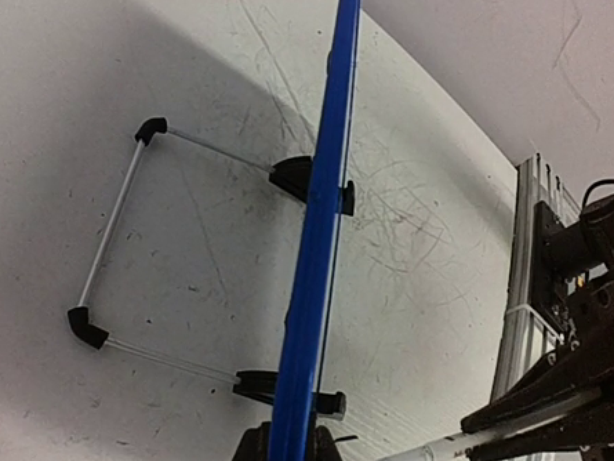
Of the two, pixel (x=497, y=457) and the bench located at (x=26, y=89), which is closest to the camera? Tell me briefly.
Pixel (x=497, y=457), I think.
